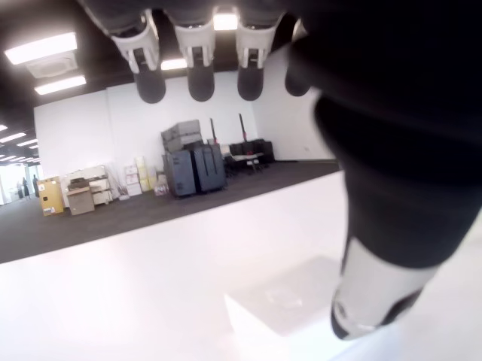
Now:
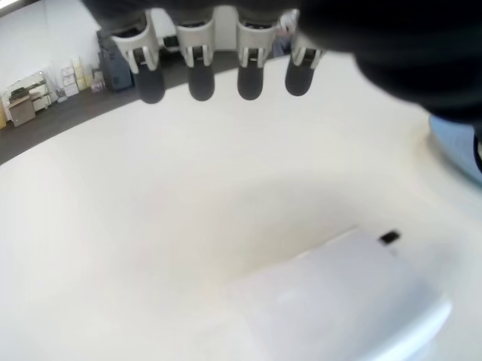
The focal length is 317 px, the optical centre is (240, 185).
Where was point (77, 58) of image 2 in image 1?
[141, 158]
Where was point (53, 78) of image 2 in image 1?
[115, 175]
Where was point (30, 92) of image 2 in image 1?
[90, 184]
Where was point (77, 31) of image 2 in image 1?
[141, 129]
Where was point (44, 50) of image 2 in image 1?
[106, 143]
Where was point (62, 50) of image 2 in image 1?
[125, 146]
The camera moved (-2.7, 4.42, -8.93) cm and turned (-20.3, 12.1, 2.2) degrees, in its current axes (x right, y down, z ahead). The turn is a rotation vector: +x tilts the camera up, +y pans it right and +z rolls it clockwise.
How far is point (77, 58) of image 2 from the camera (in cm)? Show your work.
Match in image 1: (141, 158)
Lens distortion: too large to triangulate
Depth by eye ≈ 428.5 cm
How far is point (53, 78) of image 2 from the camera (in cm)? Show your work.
Match in image 1: (115, 175)
Lens distortion: too large to triangulate
Depth by eye ≈ 419.4 cm
